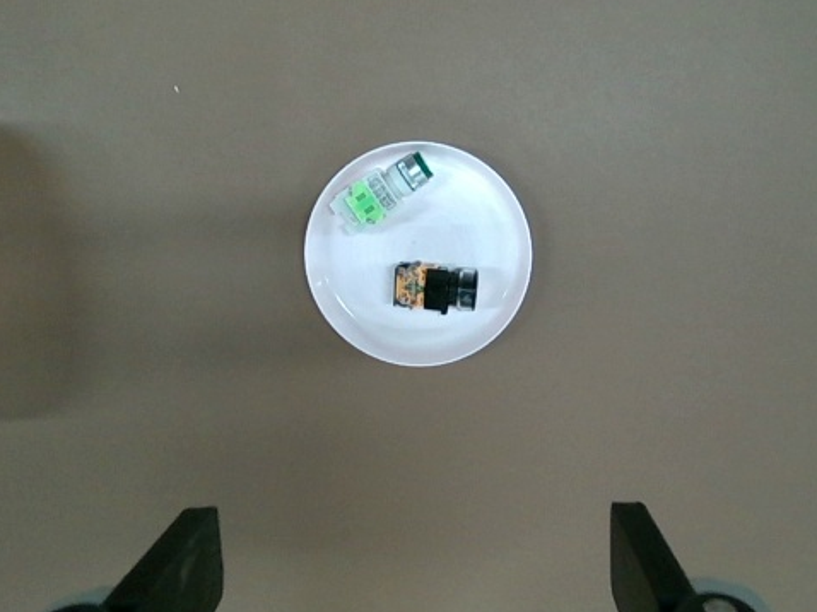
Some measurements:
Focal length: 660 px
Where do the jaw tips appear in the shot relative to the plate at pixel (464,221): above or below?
Below
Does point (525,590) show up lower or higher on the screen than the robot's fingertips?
Lower
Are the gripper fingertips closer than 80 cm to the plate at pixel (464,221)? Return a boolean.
True
